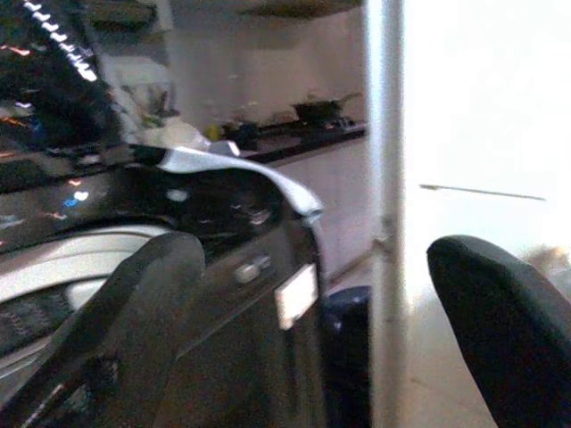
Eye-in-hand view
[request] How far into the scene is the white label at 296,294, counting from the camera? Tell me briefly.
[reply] Maybe 39.9 cm.
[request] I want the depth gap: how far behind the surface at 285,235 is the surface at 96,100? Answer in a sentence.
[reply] My estimate is 15.1 cm.
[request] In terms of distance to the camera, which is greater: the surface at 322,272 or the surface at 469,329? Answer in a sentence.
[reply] The surface at 322,272 is more distant.
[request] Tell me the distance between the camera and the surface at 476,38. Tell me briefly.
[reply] Depth: 31.6 cm.
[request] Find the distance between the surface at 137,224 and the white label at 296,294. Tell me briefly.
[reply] roughly 32.4 cm
